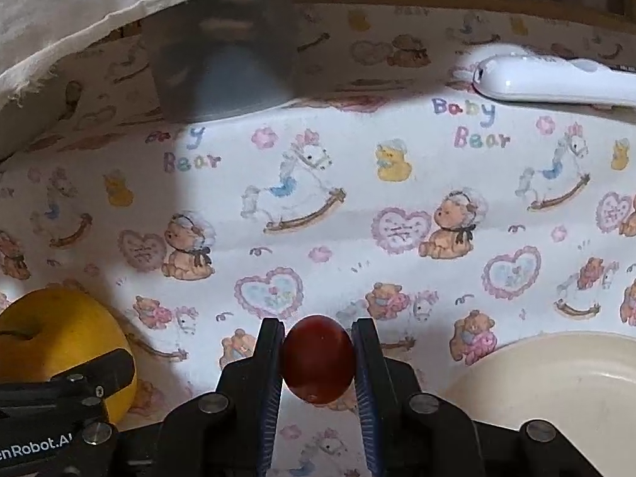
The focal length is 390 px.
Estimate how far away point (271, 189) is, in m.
0.173
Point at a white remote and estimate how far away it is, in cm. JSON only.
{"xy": [585, 85], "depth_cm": 14.4}
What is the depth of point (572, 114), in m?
0.155
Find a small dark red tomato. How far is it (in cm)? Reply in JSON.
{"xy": [318, 359], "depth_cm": 10.5}
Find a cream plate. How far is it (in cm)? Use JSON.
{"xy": [569, 371], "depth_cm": 16.5}
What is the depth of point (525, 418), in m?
0.155
